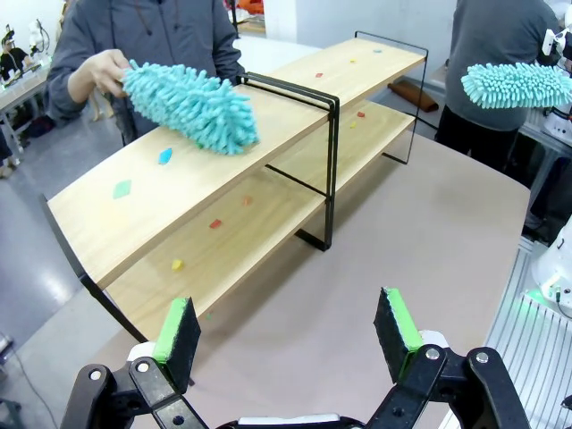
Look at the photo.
Query: how far behind the surface at (290,162), depth-wise, is the surface at (68,356)?
A) 0.14 meters
B) 0.29 meters
C) 0.62 meters
Result: C
Query: Please report the distance between the lens and the surface at (27,210).
A) 2.15 meters
B) 3.06 meters
C) 1.52 meters
Result: A
Query: am i right that the surface at (256,96) is further from camera than the surface at (39,42)
A) No
B) Yes
Result: A
Query: What's the depth of the surface at (289,20) in this frame?
A) 2.43 meters
B) 1.70 meters
Result: B
Query: From the camera, how far is the surface at (336,311)?
A) 0.36 meters
B) 1.05 meters
C) 1.80 meters
D) 0.61 meters
Result: D
Query: Measure the surface at (336,311) to the surface at (290,162), straight line.
A) 0.15 meters
B) 0.32 meters
C) 0.69 meters
Result: B
Query: Q: distance between the surface at (289,20) and the surface at (256,96)?
A) 1.55 meters
B) 0.91 meters
Result: A
